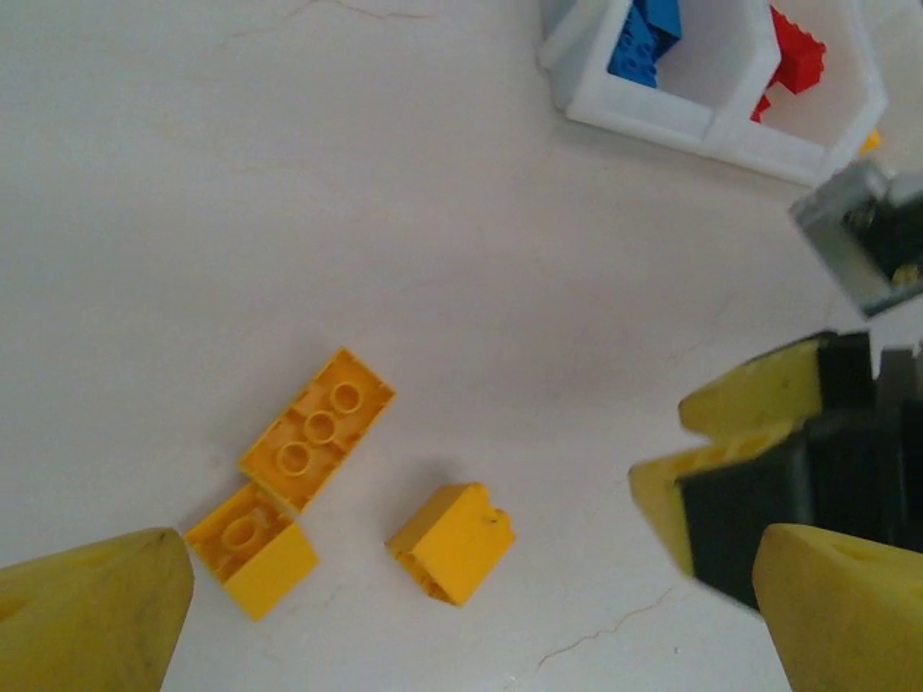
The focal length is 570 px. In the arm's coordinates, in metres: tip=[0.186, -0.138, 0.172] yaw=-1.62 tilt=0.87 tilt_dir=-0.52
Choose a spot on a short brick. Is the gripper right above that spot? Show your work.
Short brick: at (260, 541)
Going straight down, the gripper lands at: (300, 537)
Error right in the image ≈ -0.013 m
Error up in the image ≈ -0.002 m
Image right, in the arm's axes = (cos(yaw), sin(yaw)) = (cos(-1.62), sin(-1.62)) = (-0.049, -0.999)
Image up, in the arm's axes = (-sin(yaw), cos(yaw)) = (0.999, -0.049)
Move = error right × image right + error up × image up = -0.013 × (-0.049, -0.999) + (-0.002) × (0.999, -0.049) = (-0.001, 0.013) m
New position = tip + move = (0.186, -0.138) + (-0.001, 0.013) = (0.185, -0.125) m
Length of the move = √((-0.001)² + 0.013²) = 0.013 m
Lined up (within 0.02 m)? 0.013 < 0.02, so yes
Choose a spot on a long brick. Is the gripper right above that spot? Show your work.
Long brick: at (318, 428)
Going straight down, the gripper lands at: (300, 537)
Error right in the image ≈ 0.006 m
Error up in the image ≈ 0.041 m
Image right, in the arm's axes = (cos(yaw), sin(yaw)) = (cos(-1.62), sin(-1.62)) = (-0.049, -0.999)
Image up, in the arm's axes = (-sin(yaw), cos(yaw)) = (0.999, -0.049)
Move = error right × image right + error up × image up = 0.006 × (-0.049, -0.999) + 0.041 × (0.999, -0.049) = (0.041, -0.008) m
New position = tip + move = (0.186, -0.138) + (0.041, -0.008) = (0.227, -0.146) m
Length of the move = √(0.041² + (-0.008)²) = 0.042 m
Lined up (within 0.02 m)? 0.042 ≥ 0.02, so no
